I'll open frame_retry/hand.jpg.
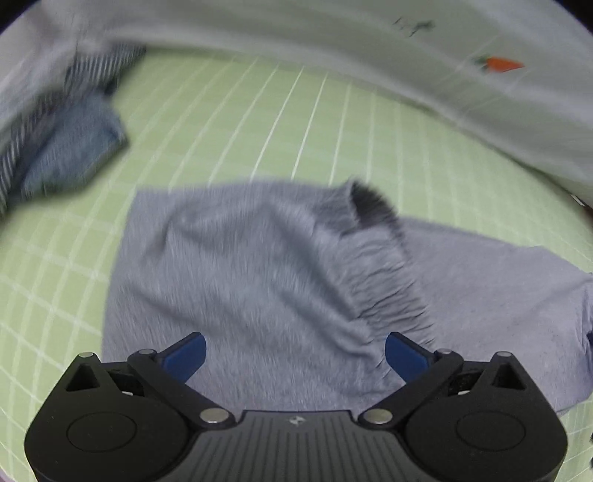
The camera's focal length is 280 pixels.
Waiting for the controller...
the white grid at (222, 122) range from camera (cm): 29.3
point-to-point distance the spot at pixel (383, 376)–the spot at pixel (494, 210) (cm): 28.3
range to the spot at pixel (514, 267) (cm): 26.0
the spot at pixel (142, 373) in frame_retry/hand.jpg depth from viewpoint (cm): 7.5
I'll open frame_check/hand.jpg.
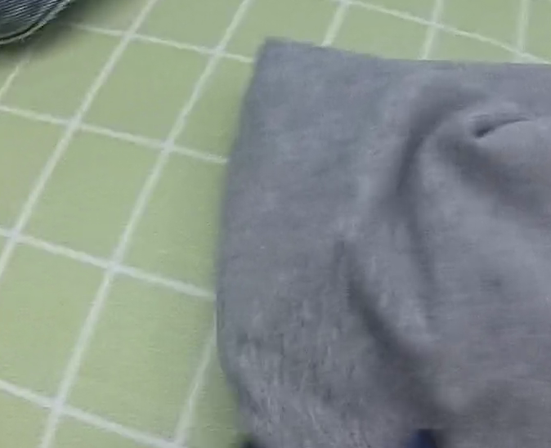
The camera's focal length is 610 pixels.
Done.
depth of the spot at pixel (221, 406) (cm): 16.9
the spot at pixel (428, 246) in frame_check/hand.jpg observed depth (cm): 15.1
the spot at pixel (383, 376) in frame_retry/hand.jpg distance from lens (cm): 20.1
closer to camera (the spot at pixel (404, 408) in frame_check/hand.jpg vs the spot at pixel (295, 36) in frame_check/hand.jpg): spot at pixel (404, 408) in frame_check/hand.jpg
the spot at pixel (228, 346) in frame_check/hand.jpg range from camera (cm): 15.1
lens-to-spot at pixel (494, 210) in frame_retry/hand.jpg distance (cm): 30.5
